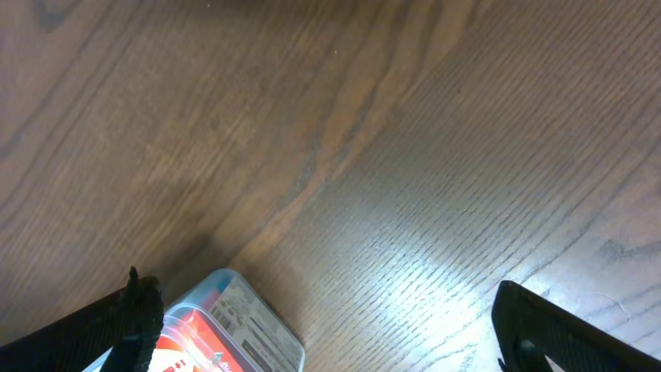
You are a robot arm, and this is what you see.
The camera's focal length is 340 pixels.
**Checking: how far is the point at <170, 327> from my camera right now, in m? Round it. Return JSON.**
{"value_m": 0.23}

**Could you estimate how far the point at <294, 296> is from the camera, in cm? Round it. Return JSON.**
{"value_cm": 29}

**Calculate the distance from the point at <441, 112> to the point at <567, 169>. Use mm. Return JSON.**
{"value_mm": 100}

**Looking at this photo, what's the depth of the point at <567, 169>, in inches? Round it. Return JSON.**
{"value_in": 9}

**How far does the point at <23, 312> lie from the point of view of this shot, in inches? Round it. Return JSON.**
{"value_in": 13}

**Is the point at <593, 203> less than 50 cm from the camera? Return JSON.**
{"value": true}

